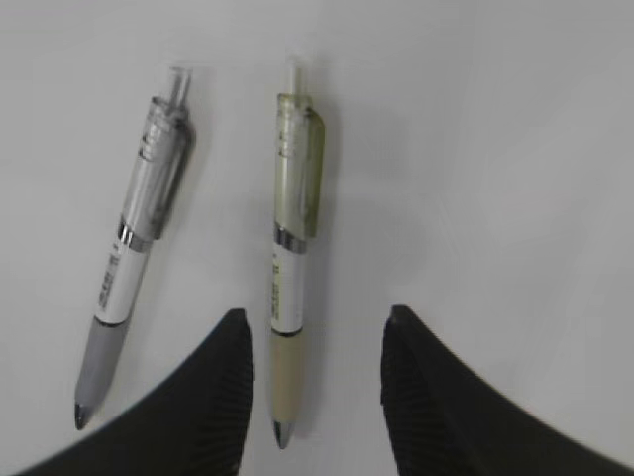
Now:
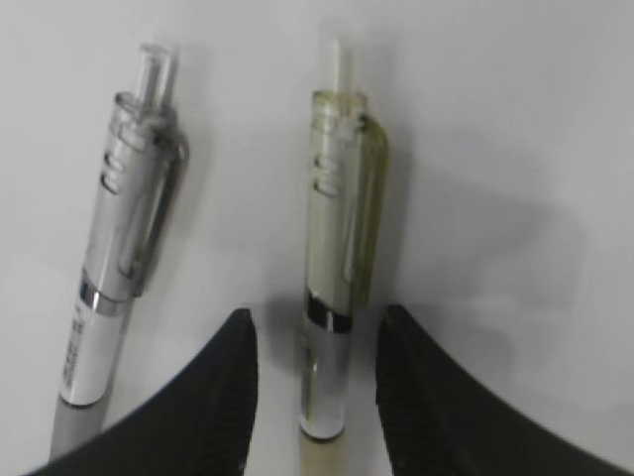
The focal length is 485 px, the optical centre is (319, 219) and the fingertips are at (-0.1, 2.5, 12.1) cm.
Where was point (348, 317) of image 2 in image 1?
[304, 241]
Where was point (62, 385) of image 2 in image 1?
[98, 306]
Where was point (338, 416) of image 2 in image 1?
[298, 315]
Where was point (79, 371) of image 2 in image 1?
[112, 296]
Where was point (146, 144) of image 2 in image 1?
[171, 128]
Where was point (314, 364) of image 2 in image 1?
[280, 276]
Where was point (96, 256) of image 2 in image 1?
[132, 205]
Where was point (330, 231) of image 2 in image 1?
[290, 181]
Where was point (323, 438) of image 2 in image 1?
[287, 333]
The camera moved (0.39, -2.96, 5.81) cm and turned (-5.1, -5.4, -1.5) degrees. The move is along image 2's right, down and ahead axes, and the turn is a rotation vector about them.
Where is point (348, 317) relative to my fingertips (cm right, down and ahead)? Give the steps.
Match in image 1: (304, 241)
Lens distortion: small
Without the rotation = (304, 241) rotated by (5.1, 5.4, 1.5) degrees = (350, 198)
Shift in y = 198 - 317 = -119 px
Pixels from centre = 198 - 219 = -21 px
Depth = (focal length * move down - pixels from centre * move ahead) / shift = (485 * (-2.96) - (-21) * 5.81) / (-119) = (-1435.6 - (-122.01)) / (-119) = -1313.59 / (-119) = 11.0 cm
Right of the camera = (x - centre x) * depth / focal length = (348 - 319) * 11.0 / 485 = 0.7 cm
Down from the camera = (y - centre y) * depth / focal length = (317 - 219) * 11.0 / 485 = 2.2 cm
Offset = (right, down, depth) - fingertips = (0.7, 2.2, 11.0) - (-0.1, 2.5, 12.1) = (0.8, -0.3, -1.1) cm
Is that point where the fingertips would close? yes
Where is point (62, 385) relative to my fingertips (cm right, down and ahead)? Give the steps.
Match in image 1: (98, 306)
Lens distortion: small
Without the rotation = (98, 306) rotated by (5.1, 5.4, 1.5) degrees = (152, 255)
Shift in y = 255 - 385 = -130 px
Pixels from centre = 255 - 219 = 36 px
Depth = (focal length * move down - pixels from centre * move ahead) / shift = (485 * (-2.96) - 36 * 5.81) / (-130) = (-1435.6 - 209.16) / (-130) = -1644.76 / (-130) = 12.7 cm
Right of the camera = (x - centre x) * depth / focal length = (62 - 319) * 12.7 / 485 = -6.7 cm
Down from the camera = (y - centre y) * depth / focal length = (385 - 219) * 12.7 / 485 = 4.3 cm
Offset = (right, down, depth) - fingertips = (-6.7, 4.3, 12.7) - (-0.1, 2.5, 12.1) = (-6.6, 1.8, 0.6) cm
Is that point where the fingertips would close? no
